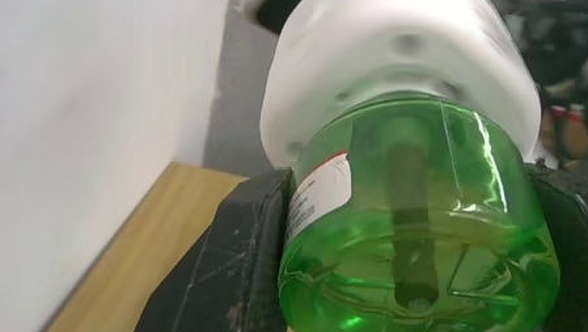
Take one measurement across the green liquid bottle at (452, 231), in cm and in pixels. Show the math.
Real size ≈ 3.6 cm
Opposite edges: (287, 231), (546, 231)
Apparent size = 546 − 287 = 259 px
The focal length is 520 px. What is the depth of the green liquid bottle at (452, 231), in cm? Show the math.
Depth = focal length × real size ÷ apparent size = 520 × 3.6 ÷ 259 = 7.2 cm
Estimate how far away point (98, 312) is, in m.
0.37
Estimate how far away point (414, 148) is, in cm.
7.5
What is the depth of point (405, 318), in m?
0.08
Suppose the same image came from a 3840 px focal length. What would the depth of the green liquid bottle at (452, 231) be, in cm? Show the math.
Depth = focal length × real size ÷ apparent size = 3840 × 3.6 ÷ 259 = 53.4 cm
